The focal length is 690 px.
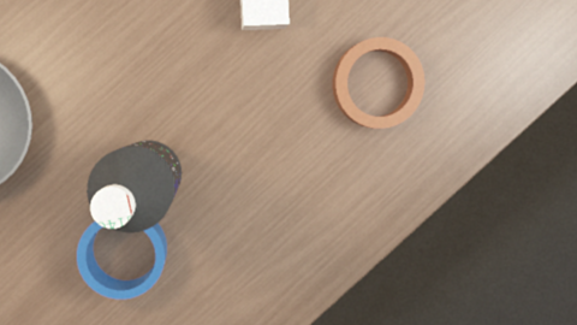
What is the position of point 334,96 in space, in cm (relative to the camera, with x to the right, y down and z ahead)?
(5.3, -7.6, 80.9)

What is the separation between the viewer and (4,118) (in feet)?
2.52

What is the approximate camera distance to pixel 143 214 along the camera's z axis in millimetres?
578

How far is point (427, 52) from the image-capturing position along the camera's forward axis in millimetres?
822

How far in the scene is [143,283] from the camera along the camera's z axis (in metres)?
0.76

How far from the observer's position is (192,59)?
2.600 feet

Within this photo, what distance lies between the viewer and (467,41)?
826 millimetres

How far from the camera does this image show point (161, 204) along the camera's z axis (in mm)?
598

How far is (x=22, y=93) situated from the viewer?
2.387ft

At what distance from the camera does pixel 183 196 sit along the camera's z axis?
31.57 inches
